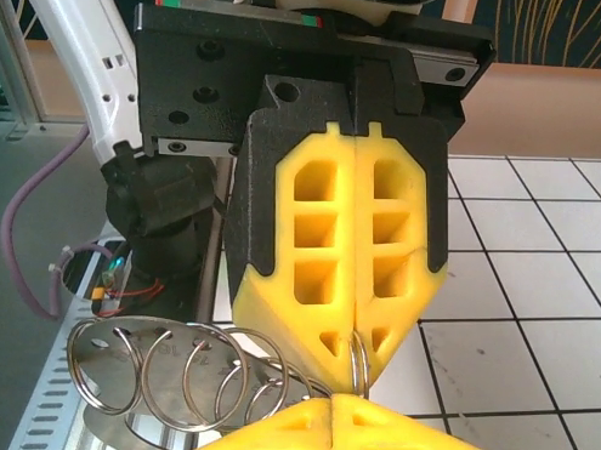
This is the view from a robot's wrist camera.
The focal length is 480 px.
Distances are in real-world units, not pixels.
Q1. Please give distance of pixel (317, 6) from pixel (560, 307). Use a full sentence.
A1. Measured in 3D, the distance from pixel (317, 6) to pixel (560, 307) is 46.0 cm.

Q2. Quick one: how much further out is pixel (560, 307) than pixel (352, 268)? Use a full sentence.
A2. How much farther pixel (560, 307) is than pixel (352, 268) from the camera: 36.7 cm.

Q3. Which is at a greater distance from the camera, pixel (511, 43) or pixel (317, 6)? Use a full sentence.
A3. Of pixel (511, 43) and pixel (317, 6), the camera is farther from pixel (511, 43).

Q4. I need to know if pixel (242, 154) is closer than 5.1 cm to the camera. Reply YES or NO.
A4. NO.

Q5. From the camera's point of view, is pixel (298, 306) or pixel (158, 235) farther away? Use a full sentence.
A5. Looking at pixel (158, 235) and pixel (298, 306), the one further back is pixel (158, 235).

